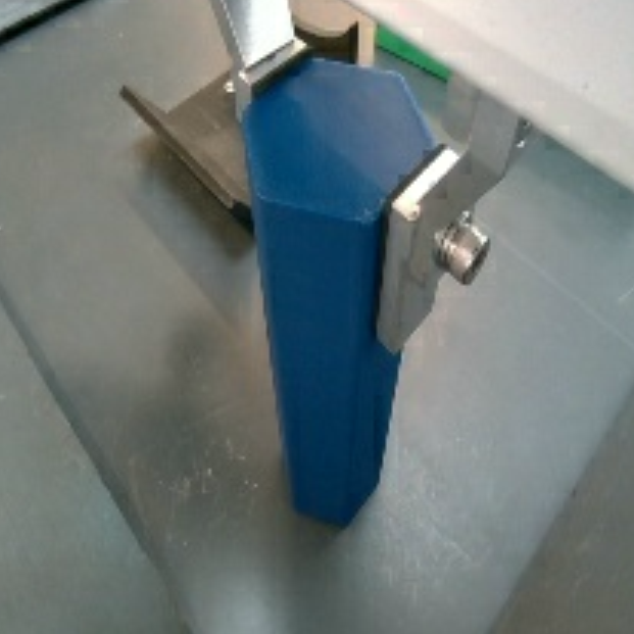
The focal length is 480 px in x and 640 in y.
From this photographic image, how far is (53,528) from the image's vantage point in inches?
7.60

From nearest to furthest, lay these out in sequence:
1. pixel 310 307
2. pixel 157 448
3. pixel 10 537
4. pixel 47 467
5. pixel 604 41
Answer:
pixel 604 41
pixel 310 307
pixel 10 537
pixel 47 467
pixel 157 448

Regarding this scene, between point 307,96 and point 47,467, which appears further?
point 47,467

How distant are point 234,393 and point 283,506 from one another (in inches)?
2.20

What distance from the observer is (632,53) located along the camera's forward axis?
6.6cm

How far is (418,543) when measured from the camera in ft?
0.727

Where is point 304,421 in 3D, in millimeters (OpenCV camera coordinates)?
(-4, 28, 168)

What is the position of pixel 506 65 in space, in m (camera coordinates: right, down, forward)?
(0.030, -0.030, 0.077)

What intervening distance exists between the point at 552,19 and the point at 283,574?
196mm

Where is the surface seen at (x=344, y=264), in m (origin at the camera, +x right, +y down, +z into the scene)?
(0.007, -0.010, 0.118)

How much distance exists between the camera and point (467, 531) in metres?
0.224

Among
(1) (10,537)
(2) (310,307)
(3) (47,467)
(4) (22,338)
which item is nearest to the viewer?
(2) (310,307)

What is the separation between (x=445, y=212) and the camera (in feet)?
0.359

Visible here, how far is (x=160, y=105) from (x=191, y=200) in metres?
0.089

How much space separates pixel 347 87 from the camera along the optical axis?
5.36 inches

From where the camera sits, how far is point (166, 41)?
417 mm

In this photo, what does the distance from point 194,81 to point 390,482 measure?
0.290 meters

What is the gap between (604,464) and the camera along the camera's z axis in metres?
0.224

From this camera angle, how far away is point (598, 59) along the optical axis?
6.8cm

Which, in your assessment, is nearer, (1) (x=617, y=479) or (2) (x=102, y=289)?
(1) (x=617, y=479)

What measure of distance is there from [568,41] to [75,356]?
27.0 cm

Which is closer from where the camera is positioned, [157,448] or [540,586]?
[540,586]

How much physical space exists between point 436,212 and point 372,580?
151mm
